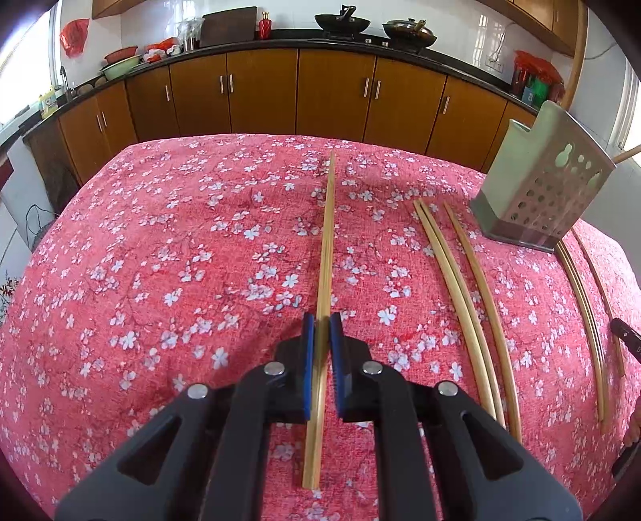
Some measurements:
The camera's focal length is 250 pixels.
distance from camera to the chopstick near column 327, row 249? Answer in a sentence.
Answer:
It's about 6.2 inches away.
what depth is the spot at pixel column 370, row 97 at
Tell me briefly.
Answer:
40.7 inches or so.
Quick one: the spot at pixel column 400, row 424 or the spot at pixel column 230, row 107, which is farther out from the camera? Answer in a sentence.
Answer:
The spot at pixel column 230, row 107 is the more distant one.
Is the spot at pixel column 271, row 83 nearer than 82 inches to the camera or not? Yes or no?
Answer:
yes
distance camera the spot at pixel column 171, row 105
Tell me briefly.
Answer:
41.4 inches, roughly.
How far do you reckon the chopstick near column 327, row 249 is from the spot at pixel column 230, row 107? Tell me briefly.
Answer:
Straight line: 53.5 inches.
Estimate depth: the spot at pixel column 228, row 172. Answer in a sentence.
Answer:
The camera is 8.4 inches from the spot at pixel column 228, row 172.
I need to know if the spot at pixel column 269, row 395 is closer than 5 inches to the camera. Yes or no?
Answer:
yes
